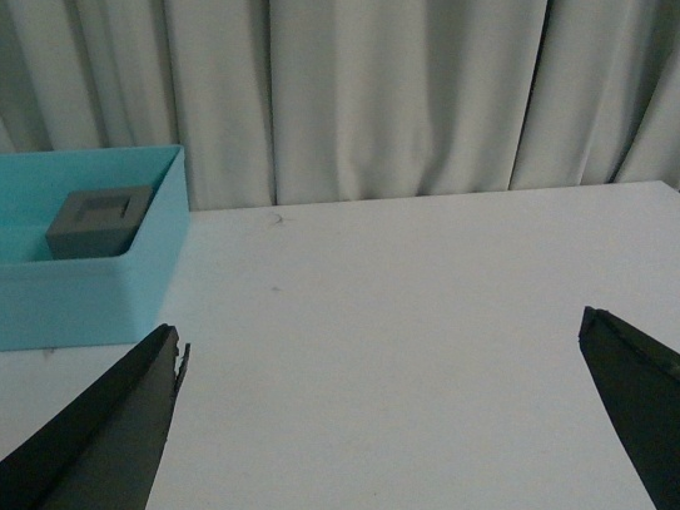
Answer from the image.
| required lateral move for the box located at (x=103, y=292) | Left |
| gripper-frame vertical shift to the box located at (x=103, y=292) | 19.7 centimeters down |
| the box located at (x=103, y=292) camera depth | 42.2 centimeters |
